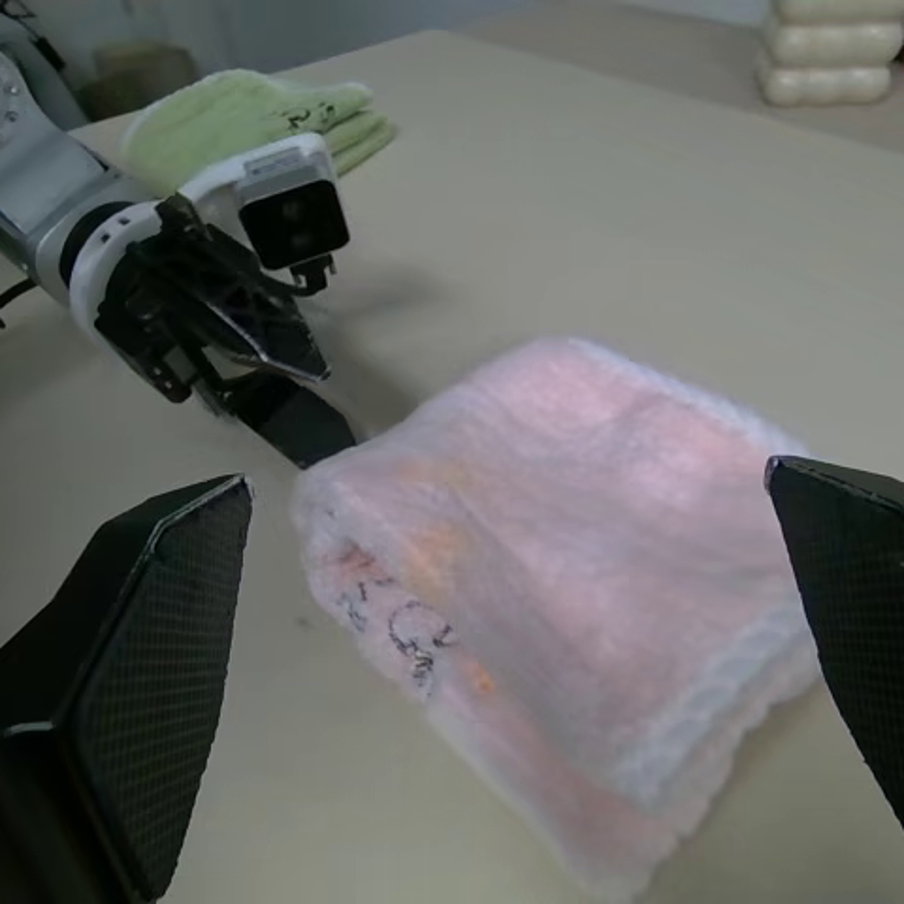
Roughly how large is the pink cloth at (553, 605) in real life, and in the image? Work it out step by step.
Actual span ≈ 14.3 cm
Edge pixels: (432, 720), (754, 417)
Apparent span = √((754 − 432)² + (720 − 417)²) = 442 px
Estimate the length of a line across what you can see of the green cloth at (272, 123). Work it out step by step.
Actual span ≈ 17.9 cm
Edge pixels: (123, 140), (376, 112)
Apparent span = √((376 − 123)² + (140 − 112)²) = 255 px
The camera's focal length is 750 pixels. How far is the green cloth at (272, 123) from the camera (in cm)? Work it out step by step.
Depth = focal length × actual span / apparent span = 750 × 17.9 / 255 = 52.6 cm
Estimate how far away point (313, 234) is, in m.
0.290
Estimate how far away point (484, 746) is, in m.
0.205
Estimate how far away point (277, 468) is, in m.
0.295
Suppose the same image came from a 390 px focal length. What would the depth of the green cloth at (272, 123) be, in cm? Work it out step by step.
Depth = focal length × actual span / apparent span = 390 × 17.9 / 255 = 27.4 cm
